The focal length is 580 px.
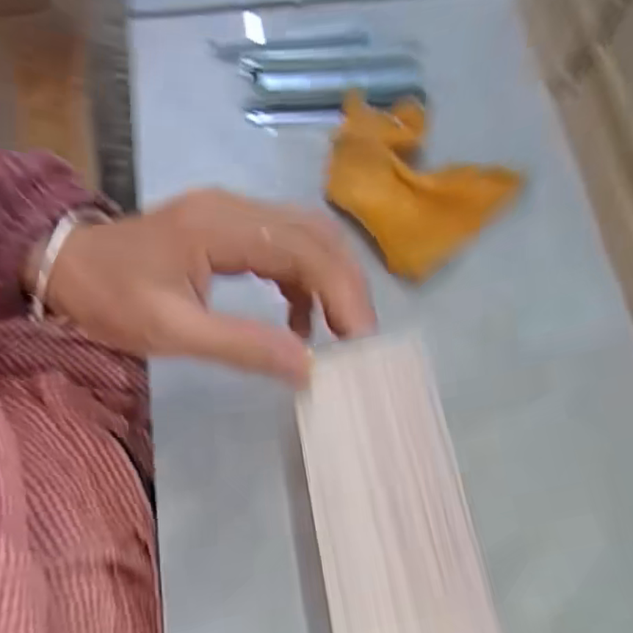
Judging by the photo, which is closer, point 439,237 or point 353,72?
point 439,237

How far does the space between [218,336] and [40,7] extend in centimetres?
67.8

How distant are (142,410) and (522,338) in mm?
237

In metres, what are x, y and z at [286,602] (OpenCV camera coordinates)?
(-0.015, 0.145, 0.294)

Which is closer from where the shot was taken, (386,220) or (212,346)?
(212,346)

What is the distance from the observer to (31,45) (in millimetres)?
708

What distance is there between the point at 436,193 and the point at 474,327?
8.7cm

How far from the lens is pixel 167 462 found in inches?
13.02

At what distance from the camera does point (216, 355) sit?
22.7 cm

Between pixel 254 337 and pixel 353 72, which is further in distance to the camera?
pixel 353 72

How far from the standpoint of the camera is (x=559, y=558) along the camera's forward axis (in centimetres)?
30.5

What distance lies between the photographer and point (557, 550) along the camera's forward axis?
1.005 feet

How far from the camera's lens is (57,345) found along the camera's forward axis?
0.351 m

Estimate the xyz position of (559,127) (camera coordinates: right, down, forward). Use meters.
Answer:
(0.178, -0.139, 0.426)

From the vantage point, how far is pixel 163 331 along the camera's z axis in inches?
8.67

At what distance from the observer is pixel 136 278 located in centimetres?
21.7

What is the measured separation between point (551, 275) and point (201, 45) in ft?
0.997

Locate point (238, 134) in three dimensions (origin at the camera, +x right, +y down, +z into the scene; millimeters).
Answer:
(-57, -132, 423)

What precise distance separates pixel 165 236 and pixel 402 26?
1.076 ft

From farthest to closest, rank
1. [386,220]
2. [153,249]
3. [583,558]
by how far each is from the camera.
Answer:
[386,220] > [583,558] > [153,249]

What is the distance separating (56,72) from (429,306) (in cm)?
62.0

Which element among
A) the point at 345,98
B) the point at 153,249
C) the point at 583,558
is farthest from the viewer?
the point at 345,98

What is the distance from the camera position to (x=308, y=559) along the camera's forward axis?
0.295 m
